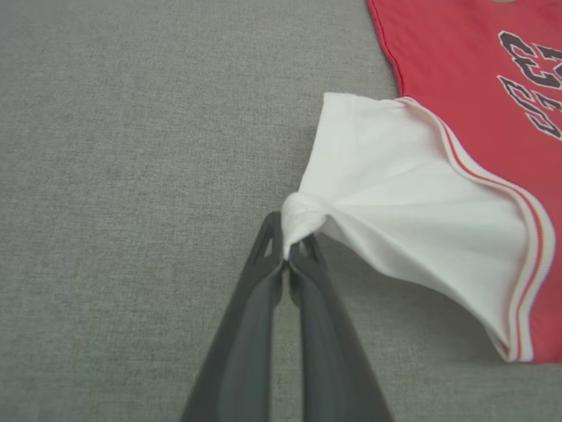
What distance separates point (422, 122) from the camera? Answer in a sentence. The camera sees point (422, 122) at a depth of 177 mm.
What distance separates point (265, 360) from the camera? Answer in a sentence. The camera sees point (265, 360) at a depth of 61 mm.
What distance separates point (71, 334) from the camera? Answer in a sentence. The camera sees point (71, 334) at a depth of 117 mm.
